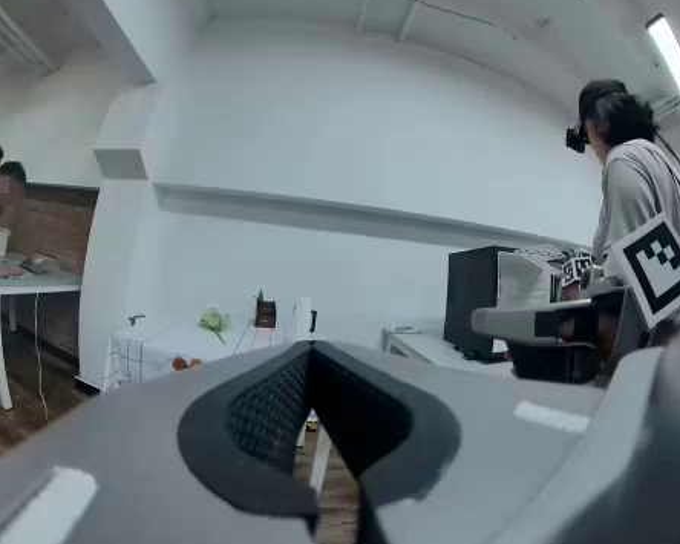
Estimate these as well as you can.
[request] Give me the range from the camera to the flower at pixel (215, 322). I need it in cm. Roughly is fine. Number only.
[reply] 89
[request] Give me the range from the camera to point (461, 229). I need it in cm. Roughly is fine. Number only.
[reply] 157
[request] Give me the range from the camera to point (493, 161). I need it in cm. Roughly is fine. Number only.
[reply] 149
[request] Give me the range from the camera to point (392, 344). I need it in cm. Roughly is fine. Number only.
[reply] 137
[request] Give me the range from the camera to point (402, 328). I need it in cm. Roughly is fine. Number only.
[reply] 144
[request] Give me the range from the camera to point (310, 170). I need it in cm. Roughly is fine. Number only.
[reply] 122
